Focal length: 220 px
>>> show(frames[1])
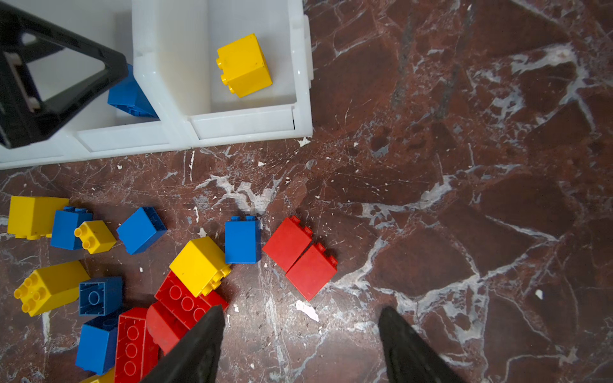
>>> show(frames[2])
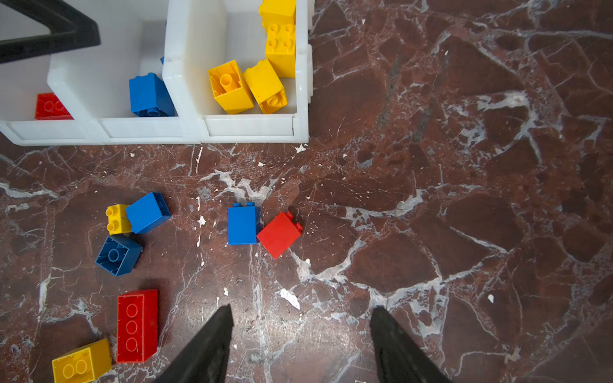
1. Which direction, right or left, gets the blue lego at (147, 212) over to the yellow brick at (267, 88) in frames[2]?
Right.
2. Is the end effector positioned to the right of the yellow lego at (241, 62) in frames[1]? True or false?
True.
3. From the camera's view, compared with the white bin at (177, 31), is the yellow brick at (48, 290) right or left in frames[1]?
Left.
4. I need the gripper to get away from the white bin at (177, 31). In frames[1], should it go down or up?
Down.
